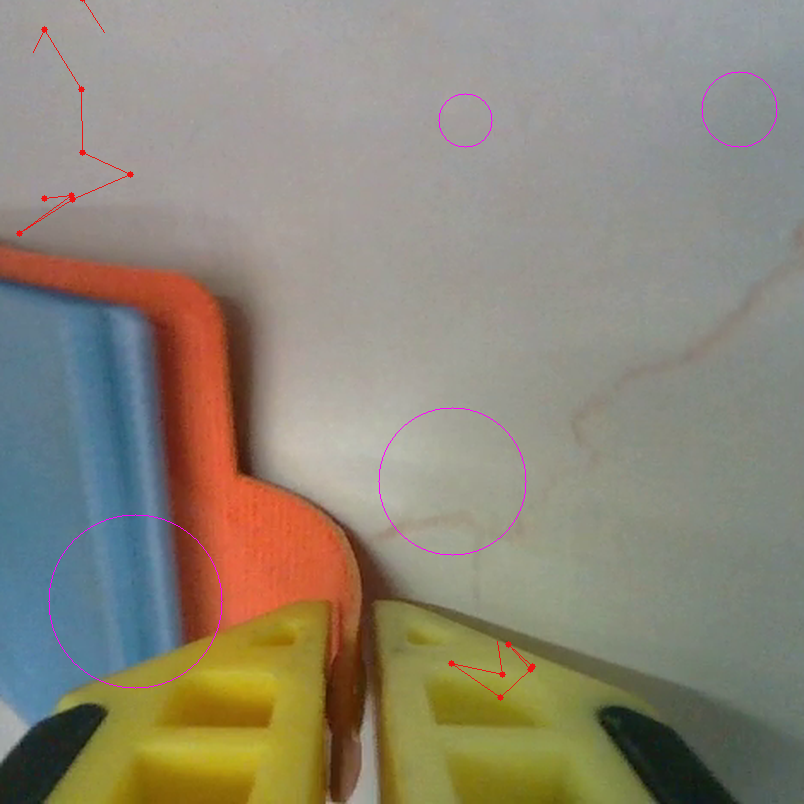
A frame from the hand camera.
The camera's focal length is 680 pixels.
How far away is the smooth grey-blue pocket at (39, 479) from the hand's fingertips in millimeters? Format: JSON {"estimate_mm": 58}
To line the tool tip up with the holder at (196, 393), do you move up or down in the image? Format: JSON {"estimate": "up"}
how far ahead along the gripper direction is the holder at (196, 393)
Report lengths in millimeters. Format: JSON {"estimate_mm": 21}
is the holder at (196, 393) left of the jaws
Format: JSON {"estimate": true}
